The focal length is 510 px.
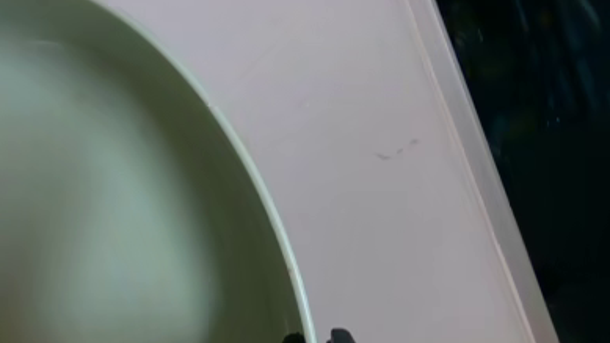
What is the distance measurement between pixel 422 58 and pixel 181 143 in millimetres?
346

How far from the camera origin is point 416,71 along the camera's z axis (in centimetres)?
42.2

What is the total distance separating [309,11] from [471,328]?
1.038ft

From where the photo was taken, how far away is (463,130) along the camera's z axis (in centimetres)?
43.3

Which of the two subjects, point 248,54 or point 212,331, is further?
point 248,54

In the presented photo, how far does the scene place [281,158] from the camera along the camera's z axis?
454mm

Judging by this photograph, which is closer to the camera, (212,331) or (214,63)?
(212,331)

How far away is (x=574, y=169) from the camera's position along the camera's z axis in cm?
51.7

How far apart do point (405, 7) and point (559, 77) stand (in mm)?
244

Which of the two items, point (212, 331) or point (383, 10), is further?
point (383, 10)

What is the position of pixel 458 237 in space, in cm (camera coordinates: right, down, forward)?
(13.6, 5.8, 44.9)

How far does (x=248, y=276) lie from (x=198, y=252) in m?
0.013

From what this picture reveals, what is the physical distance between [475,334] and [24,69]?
0.447 m

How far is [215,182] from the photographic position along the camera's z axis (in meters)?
0.106

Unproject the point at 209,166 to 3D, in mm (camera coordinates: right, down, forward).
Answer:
(-20, -1, 106)

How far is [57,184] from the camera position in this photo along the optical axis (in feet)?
0.390

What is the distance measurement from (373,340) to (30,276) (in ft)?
1.325

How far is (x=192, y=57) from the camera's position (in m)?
0.445

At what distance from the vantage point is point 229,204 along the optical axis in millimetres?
104

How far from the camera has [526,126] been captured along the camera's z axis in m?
0.488

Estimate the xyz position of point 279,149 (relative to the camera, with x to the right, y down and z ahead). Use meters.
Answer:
(-0.022, -0.019, 0.452)
